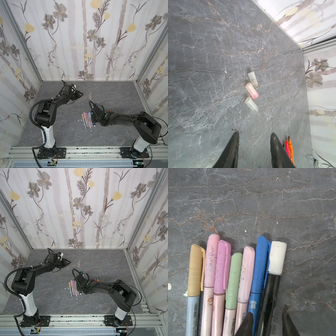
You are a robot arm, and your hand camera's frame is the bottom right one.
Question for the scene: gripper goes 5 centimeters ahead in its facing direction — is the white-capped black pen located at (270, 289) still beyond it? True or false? false
